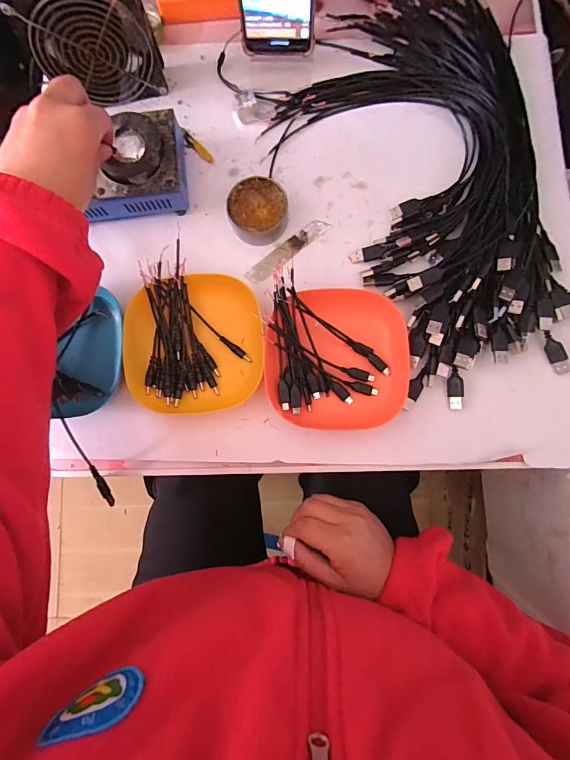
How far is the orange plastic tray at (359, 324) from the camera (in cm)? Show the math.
Endpoints: (263, 361), (410, 361)
Real size ≈ 14.9 cm
Size in the image = 410 - 263 = 147 px
Focal length ≈ 370 px
Depth = focal length · real size / size in the image = 370 · 14.9 / 147 = 37.5 cm
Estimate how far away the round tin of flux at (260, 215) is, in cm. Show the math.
Endpoints: (256, 175), (256, 245)
Real size ≈ 7.5 cm
Size in the image = 245 - 175 = 70 px
Depth = focal length · real size / size in the image = 370 · 7.5 / 70 = 39.6 cm
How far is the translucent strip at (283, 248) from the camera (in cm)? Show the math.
Endpoints: (249, 281), (323, 221)
Real size ≈ 10.5 cm
Size in the image = √((323 - 249)² + (281 - 221)²) = 95 px
Depth = focal length · real size / size in the image = 370 · 10.5 / 95 = 40.9 cm
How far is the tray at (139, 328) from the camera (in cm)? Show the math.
Endpoints: (122, 344), (264, 344)
Real size ≈ 14.6 cm
Size in the image = 264 - 122 = 142 px
Depth = focal length · real size / size in the image = 370 · 14.6 / 142 = 38.0 cm
